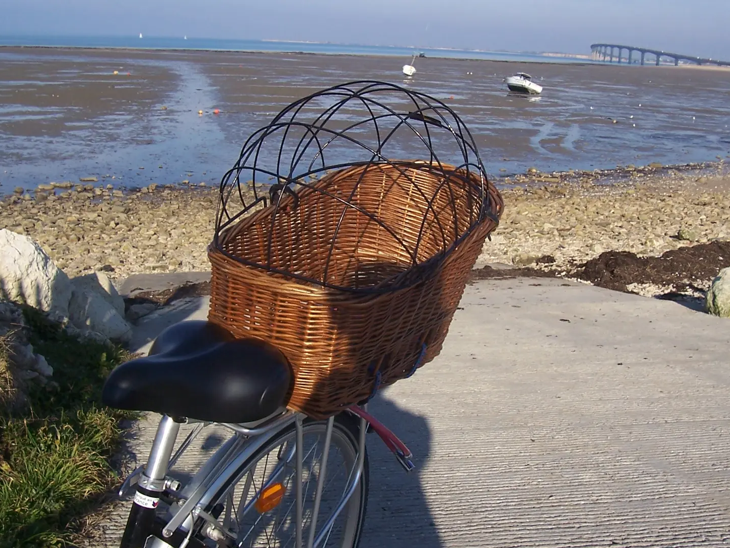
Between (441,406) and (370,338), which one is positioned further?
(441,406)

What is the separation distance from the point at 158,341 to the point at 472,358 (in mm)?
3300

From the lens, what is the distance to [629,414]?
428cm

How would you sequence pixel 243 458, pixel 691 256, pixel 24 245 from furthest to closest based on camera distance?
1. pixel 691 256
2. pixel 24 245
3. pixel 243 458

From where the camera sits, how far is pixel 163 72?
136 feet

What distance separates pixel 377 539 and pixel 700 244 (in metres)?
7.39

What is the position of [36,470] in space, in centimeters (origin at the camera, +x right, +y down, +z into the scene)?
(-130, 78, 315)

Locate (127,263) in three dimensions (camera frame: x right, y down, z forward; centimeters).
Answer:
(-261, -12, 871)

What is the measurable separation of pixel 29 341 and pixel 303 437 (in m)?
2.42

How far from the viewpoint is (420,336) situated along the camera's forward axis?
97.0 inches

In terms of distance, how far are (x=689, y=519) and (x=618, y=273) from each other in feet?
16.1

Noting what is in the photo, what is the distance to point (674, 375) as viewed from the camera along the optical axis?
486 centimetres

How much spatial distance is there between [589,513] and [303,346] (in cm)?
181

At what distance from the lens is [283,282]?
2085 millimetres

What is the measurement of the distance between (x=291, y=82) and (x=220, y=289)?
3716 centimetres

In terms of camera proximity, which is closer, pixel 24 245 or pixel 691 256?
pixel 24 245

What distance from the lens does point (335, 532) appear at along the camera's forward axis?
2.95 metres

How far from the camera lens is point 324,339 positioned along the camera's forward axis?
2128 millimetres

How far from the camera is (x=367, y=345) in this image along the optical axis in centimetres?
221

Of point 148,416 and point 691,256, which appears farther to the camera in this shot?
point 691,256

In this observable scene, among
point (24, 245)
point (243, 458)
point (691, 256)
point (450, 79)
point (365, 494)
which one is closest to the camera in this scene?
point (243, 458)

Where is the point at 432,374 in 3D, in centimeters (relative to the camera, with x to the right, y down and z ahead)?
(43, 63, 490)

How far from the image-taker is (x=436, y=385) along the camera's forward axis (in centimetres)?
469
